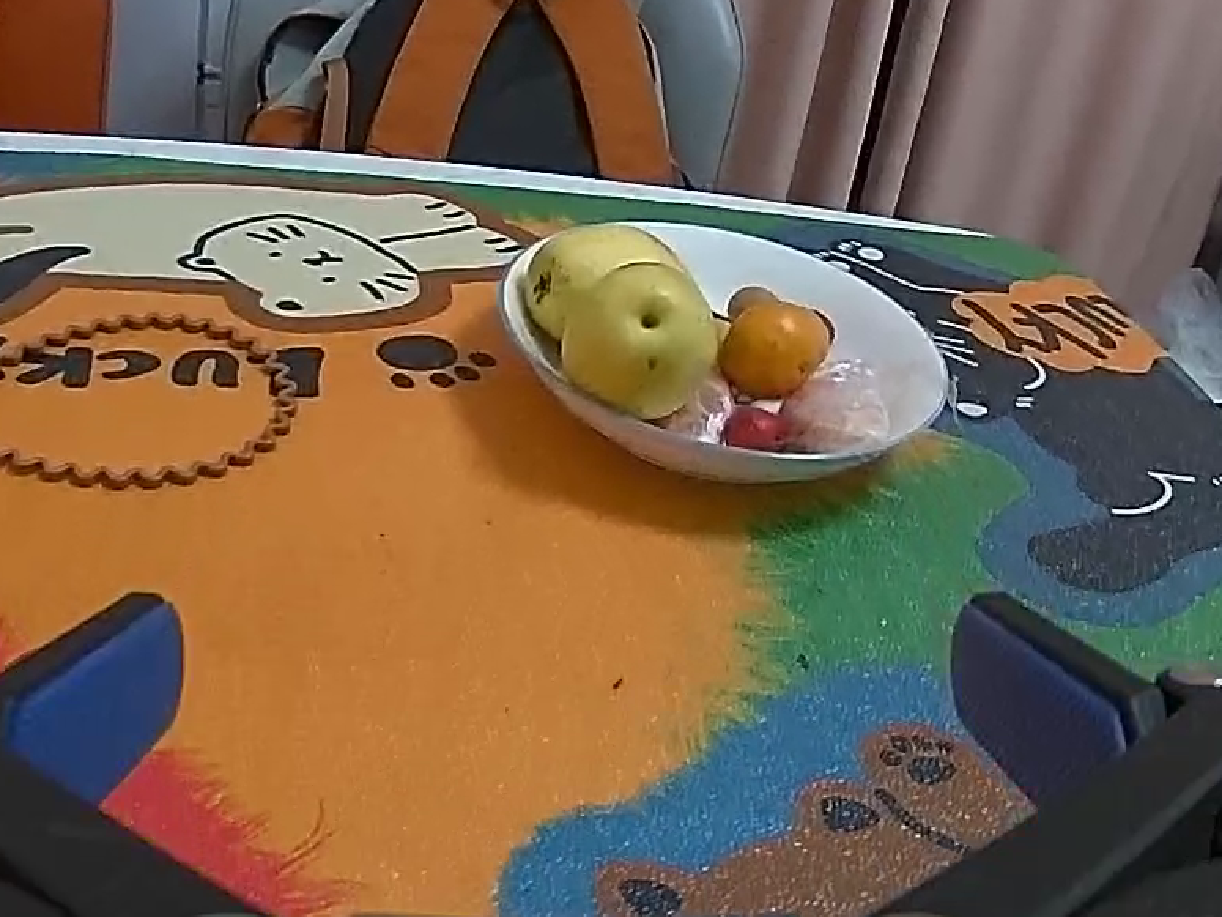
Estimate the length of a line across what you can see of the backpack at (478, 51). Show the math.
Actual span ≈ 34.3 cm
Endpoints: (273, 30), (656, 70)
Span in pixels = sqrt((656 - 273)^2 + (70 - 30)^2) = 385 px
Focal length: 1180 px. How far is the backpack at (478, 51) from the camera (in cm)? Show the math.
Distance = focal length * actual span / span in pixels = 1180 * 34.3 / 385 = 105.1 cm
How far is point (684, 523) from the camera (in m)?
0.461
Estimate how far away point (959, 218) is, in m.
2.029
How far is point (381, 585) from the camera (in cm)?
40.2
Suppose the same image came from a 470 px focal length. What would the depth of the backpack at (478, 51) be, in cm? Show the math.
Distance = focal length * actual span / span in pixels = 470 * 34.3 / 385 = 41.9 cm
